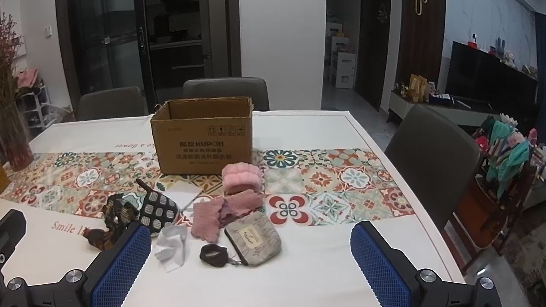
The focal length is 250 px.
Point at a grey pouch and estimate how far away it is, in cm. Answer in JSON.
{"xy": [252, 234], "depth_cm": 42.1}
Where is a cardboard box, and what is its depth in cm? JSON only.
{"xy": [199, 135], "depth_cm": 53.7}
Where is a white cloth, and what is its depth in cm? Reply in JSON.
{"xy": [170, 246], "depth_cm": 38.5}
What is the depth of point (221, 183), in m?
0.571
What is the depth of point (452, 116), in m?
2.097
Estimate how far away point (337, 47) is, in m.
3.566
